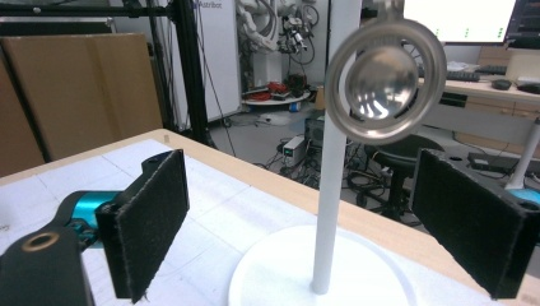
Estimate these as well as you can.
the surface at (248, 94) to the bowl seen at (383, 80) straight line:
10.8 ft
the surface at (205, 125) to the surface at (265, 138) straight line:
3.1 ft
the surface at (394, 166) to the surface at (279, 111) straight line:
7.9 ft
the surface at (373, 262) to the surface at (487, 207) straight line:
1.0 ft
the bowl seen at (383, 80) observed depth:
0.5 ft
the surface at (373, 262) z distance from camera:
1.1 ft
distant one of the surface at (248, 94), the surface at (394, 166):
the surface at (248, 94)
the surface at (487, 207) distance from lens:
0.2 ft
